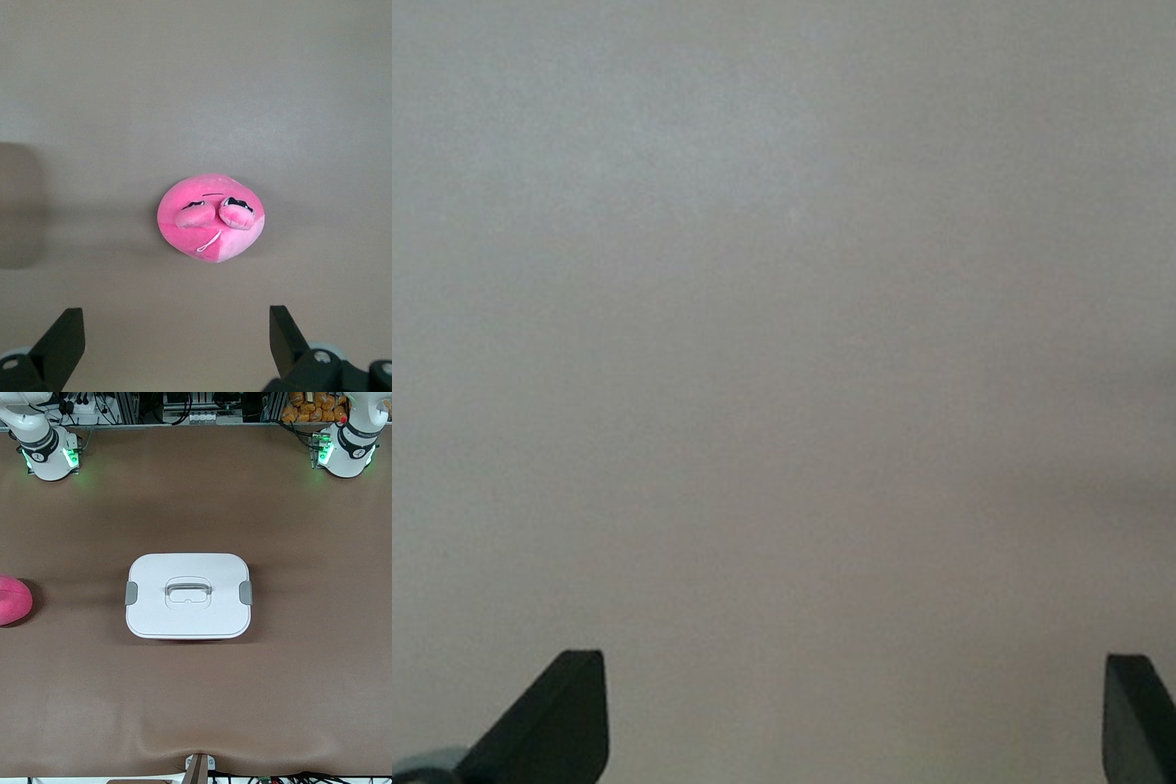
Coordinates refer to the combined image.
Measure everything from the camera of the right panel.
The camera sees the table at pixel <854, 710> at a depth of 675 millimetres.
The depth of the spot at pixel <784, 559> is 661 millimetres.
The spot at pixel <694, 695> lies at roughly 694 millimetres from the camera.
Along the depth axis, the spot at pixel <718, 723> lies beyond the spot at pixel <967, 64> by 120 millimetres.
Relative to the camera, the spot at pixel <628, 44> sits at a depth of 612 millimetres.
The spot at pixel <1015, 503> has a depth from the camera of 623 millimetres.
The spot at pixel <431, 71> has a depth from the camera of 639 millimetres.
